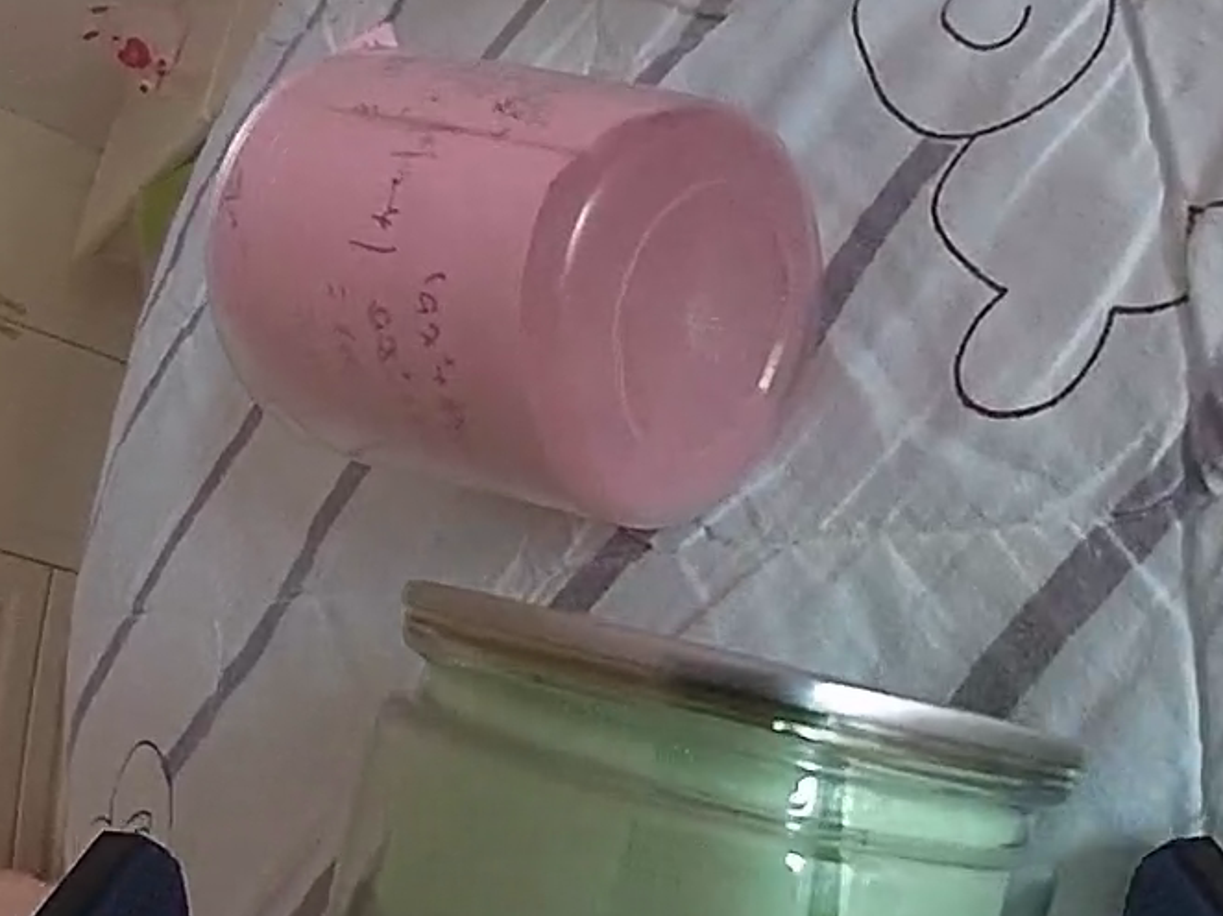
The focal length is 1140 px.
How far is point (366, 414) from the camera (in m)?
0.152
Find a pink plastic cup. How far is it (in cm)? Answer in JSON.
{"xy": [486, 274], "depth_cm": 12.3}
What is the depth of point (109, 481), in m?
0.342
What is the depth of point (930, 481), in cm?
13.5
